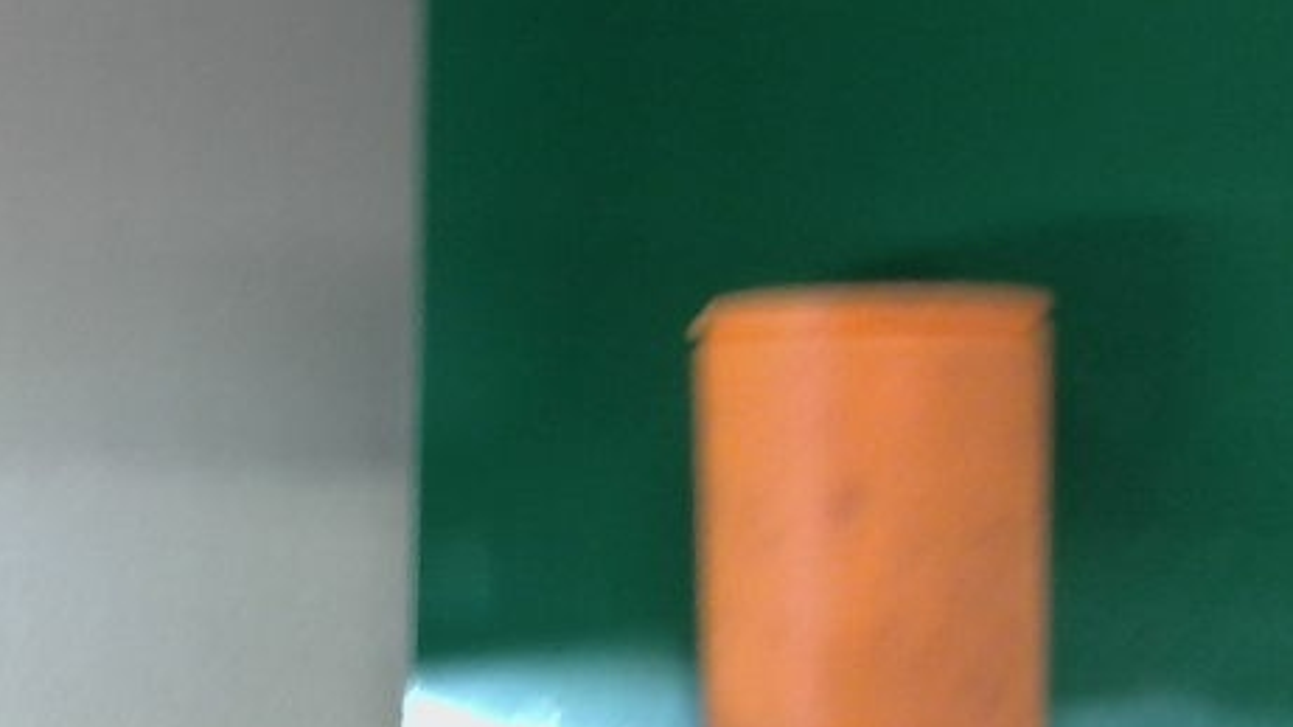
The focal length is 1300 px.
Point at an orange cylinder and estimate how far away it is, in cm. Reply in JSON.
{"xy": [870, 419], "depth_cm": 16.2}
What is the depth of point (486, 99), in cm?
19.8
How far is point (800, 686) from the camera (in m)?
0.169
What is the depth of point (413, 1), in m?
0.268
